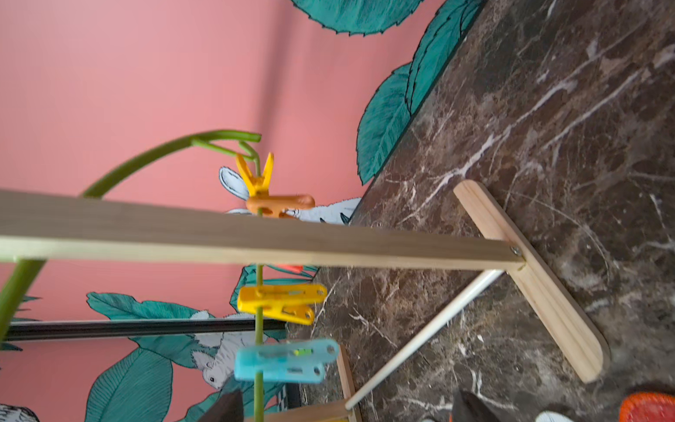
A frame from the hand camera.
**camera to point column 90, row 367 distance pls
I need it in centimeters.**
78.1

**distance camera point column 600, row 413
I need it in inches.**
8.6

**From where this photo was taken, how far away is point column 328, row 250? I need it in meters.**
0.183

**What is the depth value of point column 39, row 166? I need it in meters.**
0.492

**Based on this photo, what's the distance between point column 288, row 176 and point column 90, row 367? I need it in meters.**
0.762

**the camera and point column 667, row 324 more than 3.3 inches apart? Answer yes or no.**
yes

